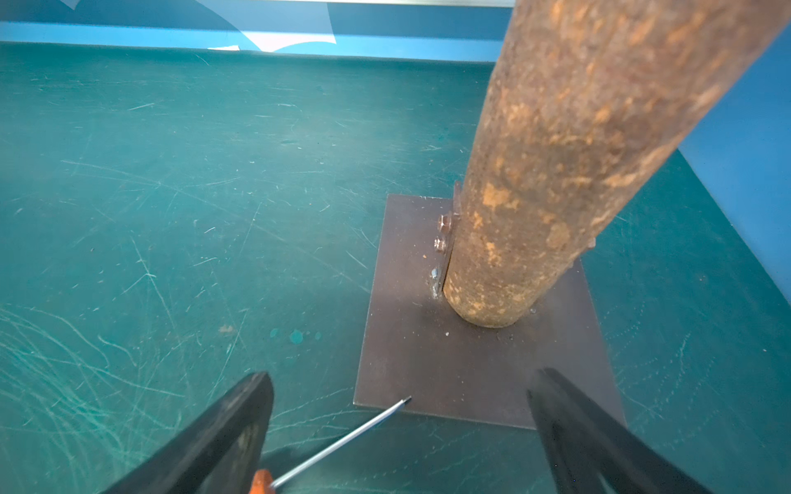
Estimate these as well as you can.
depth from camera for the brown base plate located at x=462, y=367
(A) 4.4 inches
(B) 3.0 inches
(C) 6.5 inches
(C) 6.5 inches
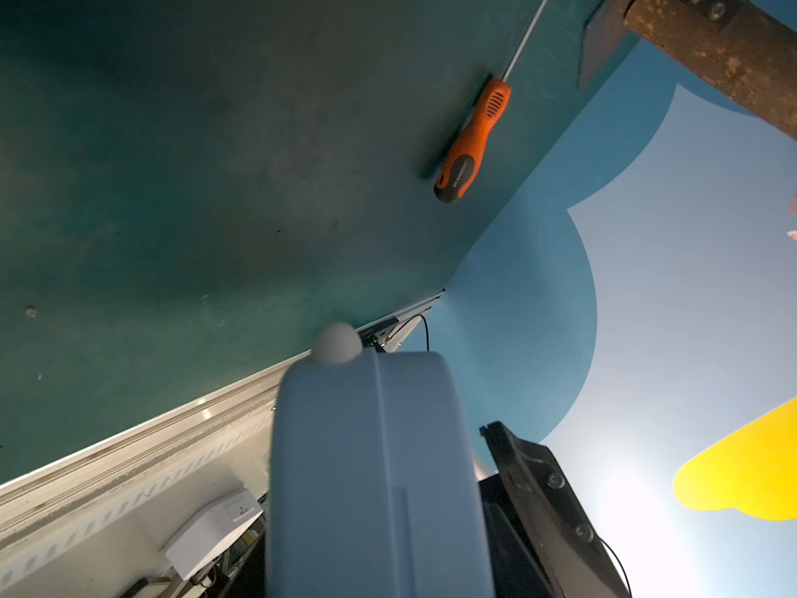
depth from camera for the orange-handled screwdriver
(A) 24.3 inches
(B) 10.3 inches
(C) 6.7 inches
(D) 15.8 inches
(B) 10.3 inches
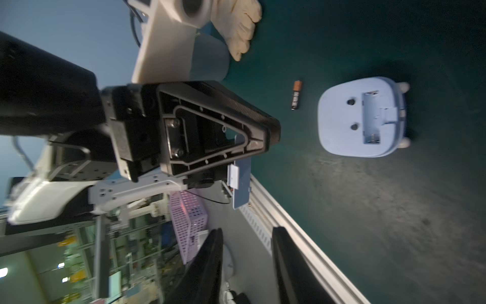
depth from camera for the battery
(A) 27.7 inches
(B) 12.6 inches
(B) 12.6 inches
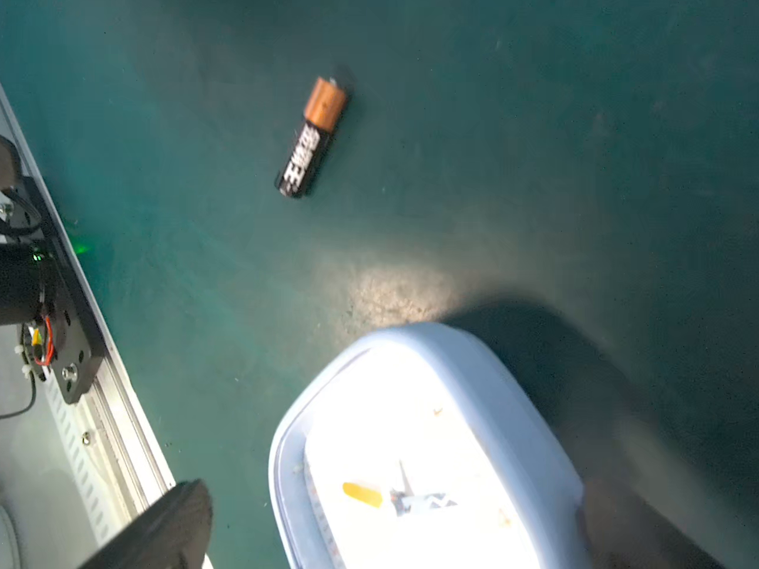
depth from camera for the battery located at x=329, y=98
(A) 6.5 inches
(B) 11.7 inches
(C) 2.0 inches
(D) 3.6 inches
(A) 6.5 inches
